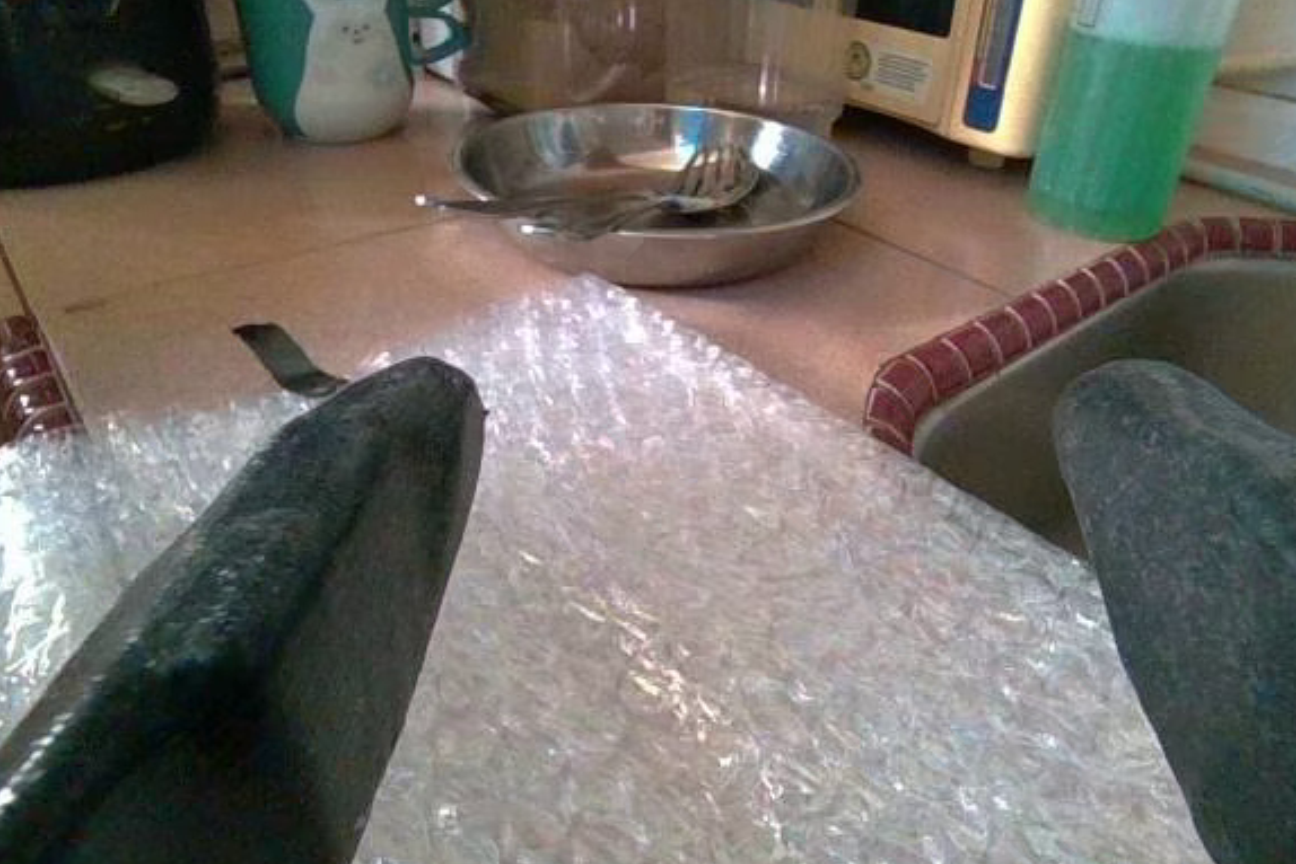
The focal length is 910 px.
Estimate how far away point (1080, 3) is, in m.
0.374
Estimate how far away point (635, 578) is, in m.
0.180
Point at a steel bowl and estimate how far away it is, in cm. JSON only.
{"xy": [635, 145], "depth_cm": 42.9}
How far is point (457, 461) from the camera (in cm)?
9.3
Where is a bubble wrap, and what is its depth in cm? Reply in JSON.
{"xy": [750, 668], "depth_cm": 16.0}
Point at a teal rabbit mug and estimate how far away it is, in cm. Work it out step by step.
Pixel: (324, 7)
Edge pixels: (246, 47), (450, 11)
Span in pixels = √((450 − 246)² + (47 − 11)²) = 207 px
Real span ≈ 10.3 cm
Distance = focal length × real span / span in pixels = 910 × 10.3 / 207 = 45.3 cm
